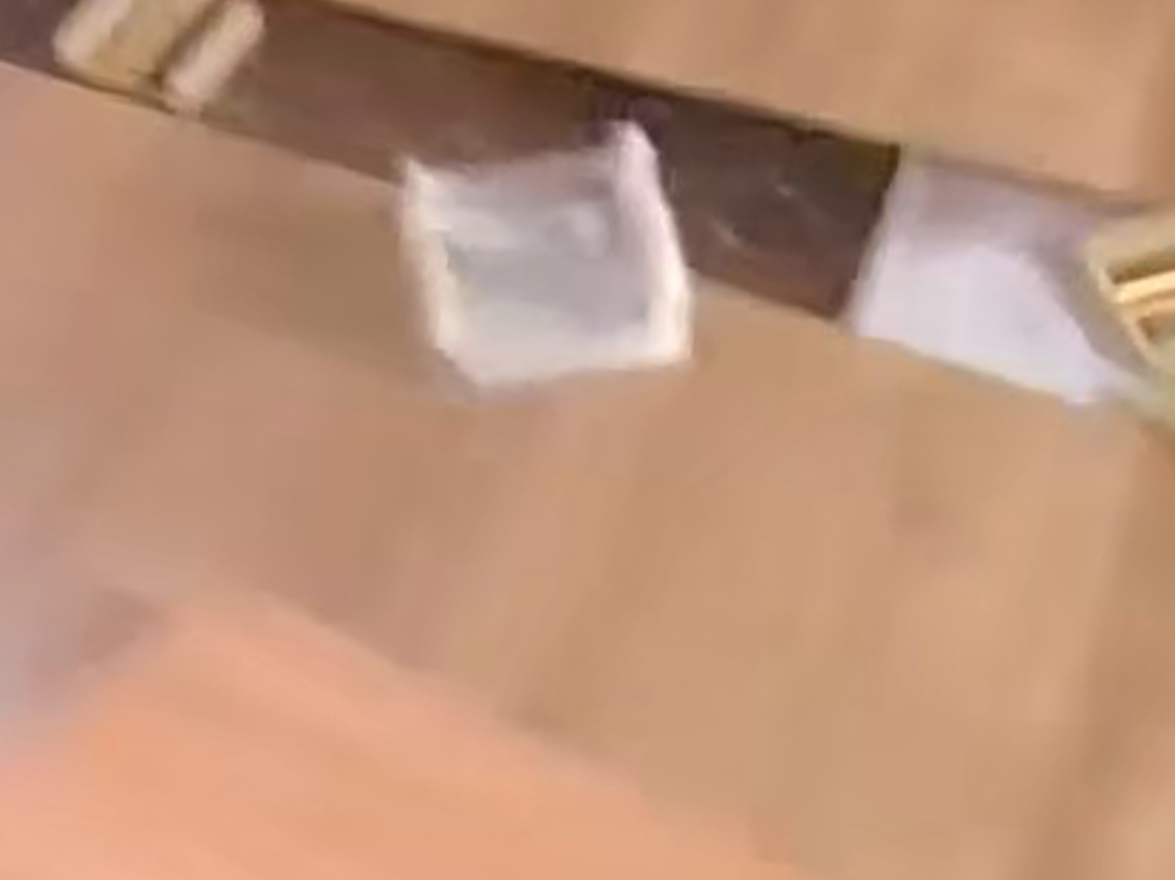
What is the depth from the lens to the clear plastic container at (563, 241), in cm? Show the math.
Edges: (413, 293), (682, 245)
Actual size parallel to the image plane ≈ 11.4 cm
Apparent size = √((682 − 413)² + (293 − 245)²) = 273 px
Focal length ≈ 2020 px
Depth = focal length × actual size ÷ apparent size = 2020 × 11.4 ÷ 273 = 84.4 cm
